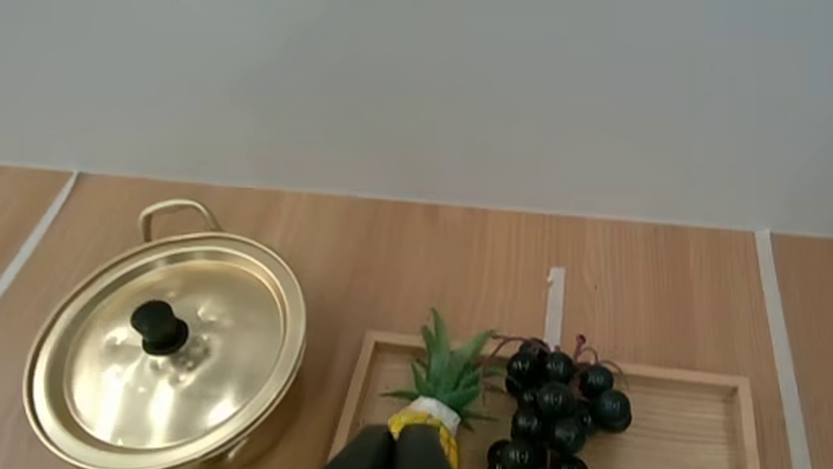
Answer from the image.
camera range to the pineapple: 370 millimeters
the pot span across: 164 millimeters
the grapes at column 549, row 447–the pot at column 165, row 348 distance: 231 millimeters
